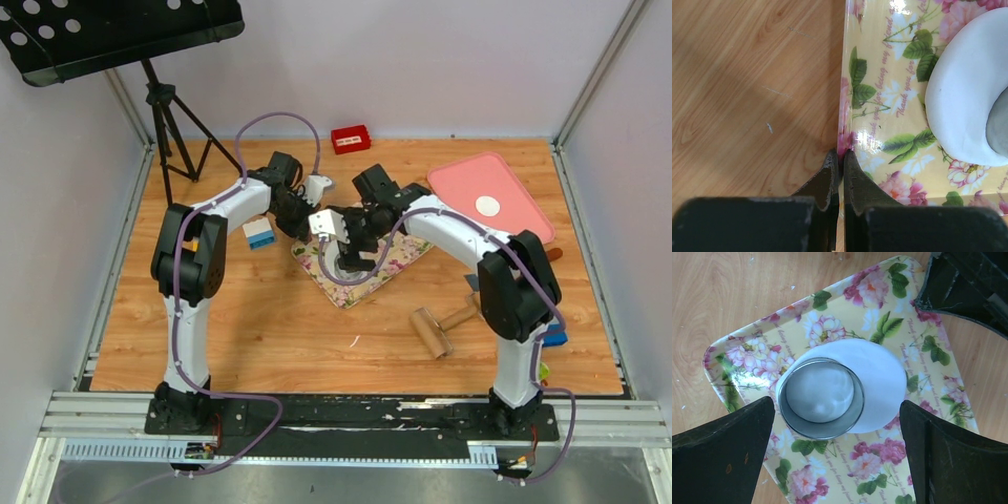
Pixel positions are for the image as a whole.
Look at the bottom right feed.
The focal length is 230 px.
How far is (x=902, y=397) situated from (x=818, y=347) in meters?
0.10

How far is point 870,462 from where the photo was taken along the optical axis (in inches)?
9.67

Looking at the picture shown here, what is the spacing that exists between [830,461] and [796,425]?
0.215 ft

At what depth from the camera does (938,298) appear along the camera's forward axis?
0.19m

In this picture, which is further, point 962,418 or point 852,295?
point 962,418

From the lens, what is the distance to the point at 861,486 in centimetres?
25.0

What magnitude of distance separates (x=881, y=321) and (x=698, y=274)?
0.17 metres

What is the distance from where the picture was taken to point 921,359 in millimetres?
233

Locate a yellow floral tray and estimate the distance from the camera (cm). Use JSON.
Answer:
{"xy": [756, 352], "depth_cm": 20.6}

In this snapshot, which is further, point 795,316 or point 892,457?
point 892,457

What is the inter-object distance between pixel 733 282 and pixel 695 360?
0.251ft

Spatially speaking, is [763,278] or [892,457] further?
[892,457]

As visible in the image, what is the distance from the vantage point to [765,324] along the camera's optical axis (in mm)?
193

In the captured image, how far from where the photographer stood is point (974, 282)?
0.13 metres

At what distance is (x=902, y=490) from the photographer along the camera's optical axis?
0.26 metres

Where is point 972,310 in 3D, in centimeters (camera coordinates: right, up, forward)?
(9.9, 5.0, 16.6)

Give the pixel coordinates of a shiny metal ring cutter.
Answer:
[821, 430]

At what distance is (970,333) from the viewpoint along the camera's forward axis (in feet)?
0.79

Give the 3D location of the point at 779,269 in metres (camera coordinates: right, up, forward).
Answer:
(-0.054, 0.095, 0.198)
